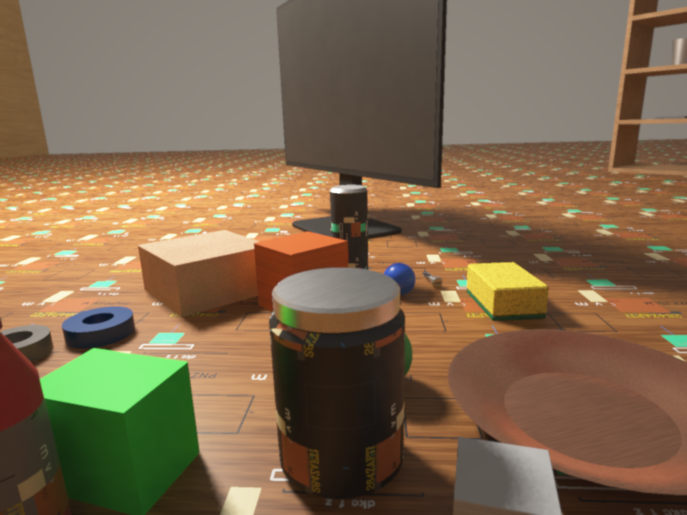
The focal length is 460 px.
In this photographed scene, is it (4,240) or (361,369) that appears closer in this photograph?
(361,369)

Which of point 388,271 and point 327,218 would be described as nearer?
point 388,271

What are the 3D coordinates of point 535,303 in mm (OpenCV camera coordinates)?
(215, 51, 516)

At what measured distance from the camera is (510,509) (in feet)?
0.688

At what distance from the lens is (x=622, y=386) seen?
0.380 meters

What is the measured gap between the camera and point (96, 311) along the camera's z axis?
0.530 m

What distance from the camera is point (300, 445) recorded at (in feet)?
0.882

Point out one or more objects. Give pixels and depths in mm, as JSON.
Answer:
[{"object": "can", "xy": [351, 221], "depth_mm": 630}, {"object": "jar", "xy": [338, 380], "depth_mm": 249}, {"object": "plate", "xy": [581, 404], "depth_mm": 357}]

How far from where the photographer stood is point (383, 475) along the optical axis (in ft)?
0.908

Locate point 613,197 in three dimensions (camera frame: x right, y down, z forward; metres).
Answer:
(0.764, -0.169, 1.304)

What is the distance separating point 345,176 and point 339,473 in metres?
0.766

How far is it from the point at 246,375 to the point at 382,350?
0.208 metres

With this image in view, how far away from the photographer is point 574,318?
521 mm

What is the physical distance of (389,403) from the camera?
0.267 meters

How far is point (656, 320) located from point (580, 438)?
0.270m

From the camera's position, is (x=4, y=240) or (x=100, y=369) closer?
(x=100, y=369)

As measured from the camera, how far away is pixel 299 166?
3.769 feet

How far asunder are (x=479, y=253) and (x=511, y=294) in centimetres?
28.5
